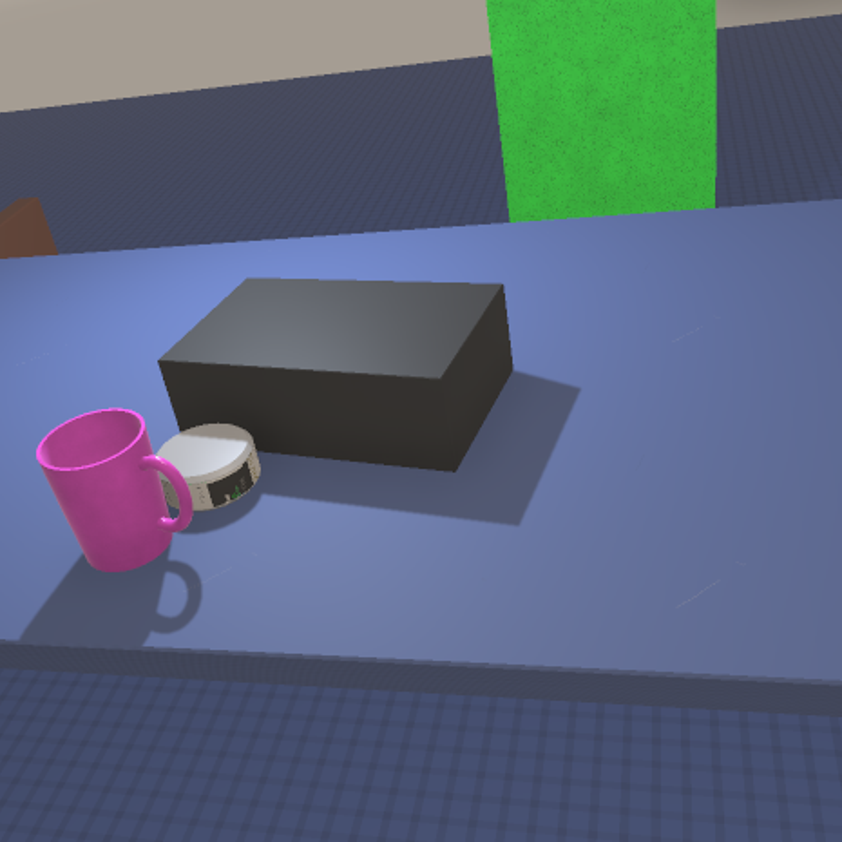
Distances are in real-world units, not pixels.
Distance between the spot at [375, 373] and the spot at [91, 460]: 234 mm
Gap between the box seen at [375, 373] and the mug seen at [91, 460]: 93 mm
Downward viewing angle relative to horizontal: 32°
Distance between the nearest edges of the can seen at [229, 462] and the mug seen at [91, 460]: 9 mm
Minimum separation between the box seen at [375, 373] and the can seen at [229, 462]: 6 mm
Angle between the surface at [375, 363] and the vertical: 90°
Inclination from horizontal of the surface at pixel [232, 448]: 1°
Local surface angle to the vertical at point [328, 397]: 0°
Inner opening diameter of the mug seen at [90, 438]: 75 mm
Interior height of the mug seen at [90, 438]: 94 mm
